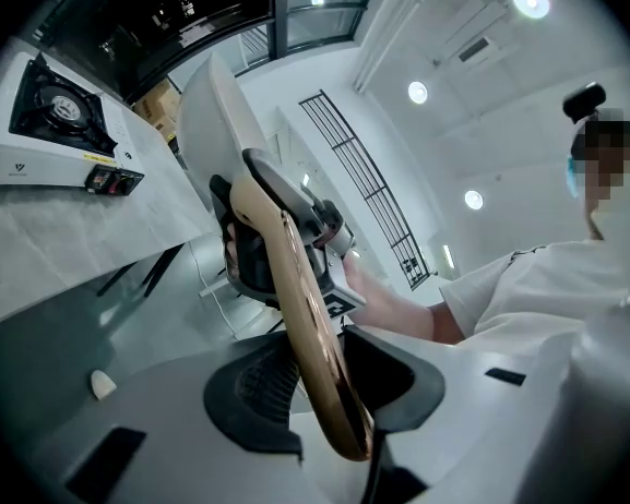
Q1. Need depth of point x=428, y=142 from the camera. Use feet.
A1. Roughly 9.2 feet.

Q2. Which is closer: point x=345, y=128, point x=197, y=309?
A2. Point x=197, y=309.

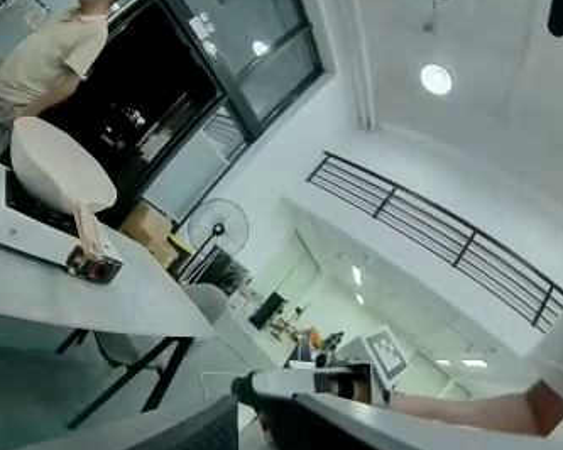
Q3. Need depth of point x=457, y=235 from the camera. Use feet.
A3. Roughly 11.0 feet.

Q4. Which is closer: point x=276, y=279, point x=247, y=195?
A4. Point x=247, y=195.

